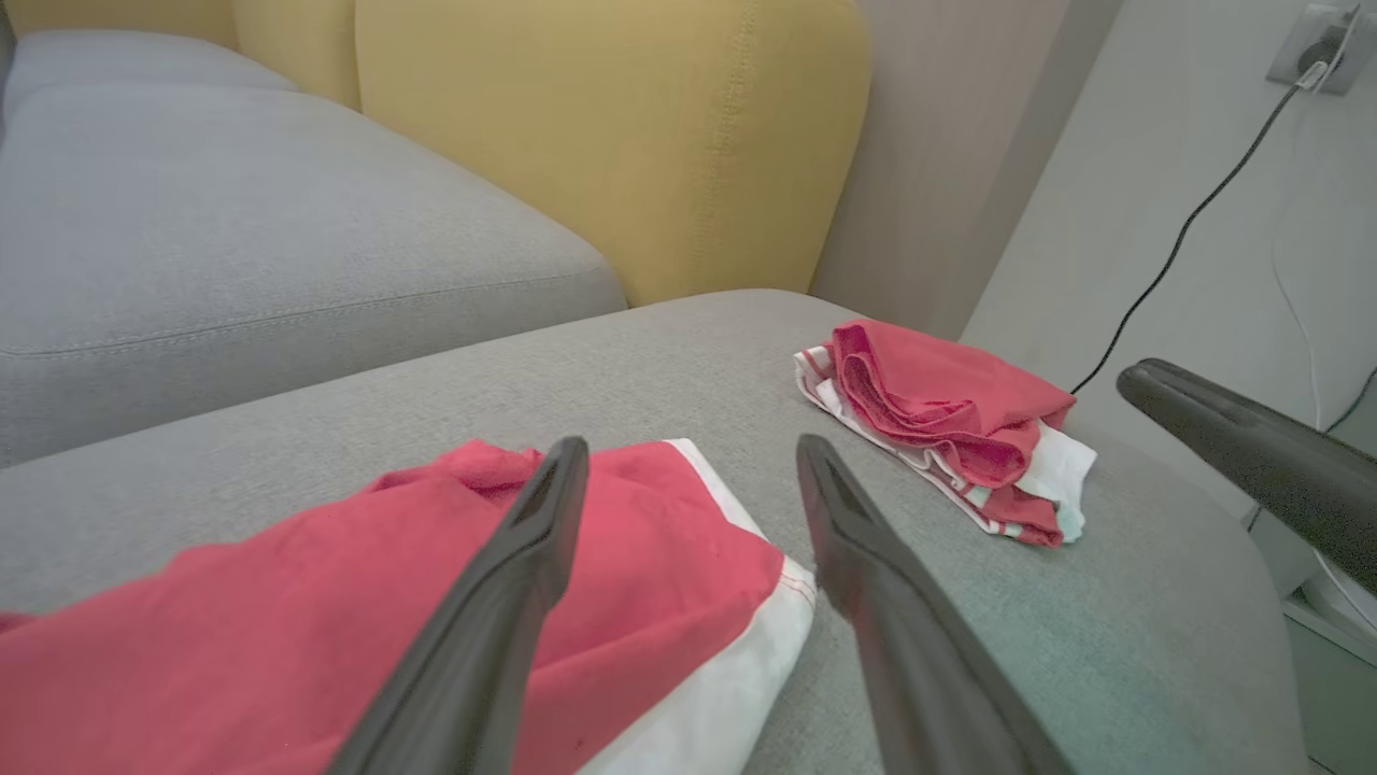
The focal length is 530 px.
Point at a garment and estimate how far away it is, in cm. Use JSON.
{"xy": [949, 407], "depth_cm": 28.6}
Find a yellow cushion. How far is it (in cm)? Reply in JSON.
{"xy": [657, 114], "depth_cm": 59.9}
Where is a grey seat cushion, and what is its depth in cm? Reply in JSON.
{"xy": [1125, 622], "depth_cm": 24.1}
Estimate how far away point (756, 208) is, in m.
0.642
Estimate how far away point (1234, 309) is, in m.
0.735
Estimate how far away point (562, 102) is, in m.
0.700
